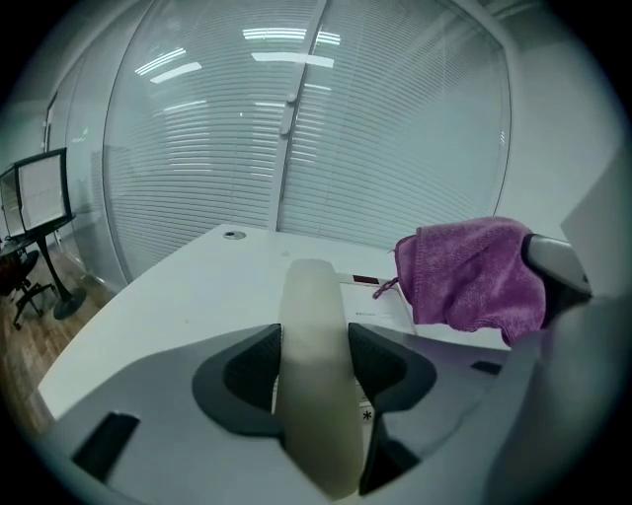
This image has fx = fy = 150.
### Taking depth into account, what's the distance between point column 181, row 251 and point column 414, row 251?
443 millimetres

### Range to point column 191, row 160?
401 millimetres

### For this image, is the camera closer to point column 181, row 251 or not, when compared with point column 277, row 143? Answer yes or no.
yes

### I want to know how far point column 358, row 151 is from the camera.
439 millimetres

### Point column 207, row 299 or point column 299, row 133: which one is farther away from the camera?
point column 299, row 133

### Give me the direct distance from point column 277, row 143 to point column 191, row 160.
337 millimetres

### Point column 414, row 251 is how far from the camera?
119 millimetres

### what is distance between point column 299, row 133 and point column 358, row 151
203 millimetres

